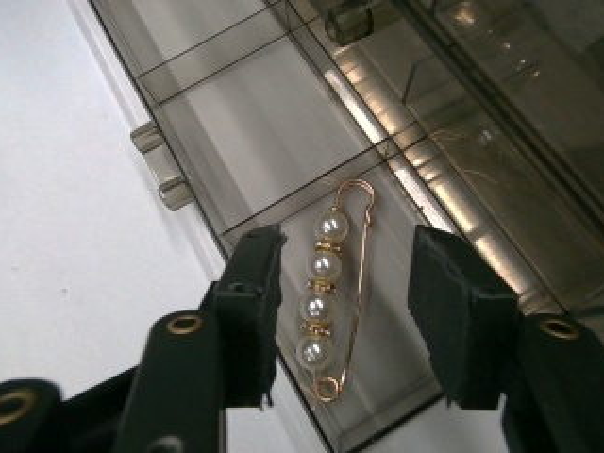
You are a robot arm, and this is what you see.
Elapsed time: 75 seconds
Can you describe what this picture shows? A robot gripper's two dark fingers are positioned around a gold pin decorated with pearls, which lies in a compartment of a clear plastic box on a white surface.
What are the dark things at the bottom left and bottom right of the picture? They are the fingers of a gripper.
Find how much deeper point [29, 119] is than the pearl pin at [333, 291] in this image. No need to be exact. My estimate is 35 mm.
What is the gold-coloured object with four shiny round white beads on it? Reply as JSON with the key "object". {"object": "safety pin brooch"}
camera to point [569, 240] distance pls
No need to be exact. Maybe 86 mm.
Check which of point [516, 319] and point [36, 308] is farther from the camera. Probably point [36, 308].
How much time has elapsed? 75 seconds have elapsed.
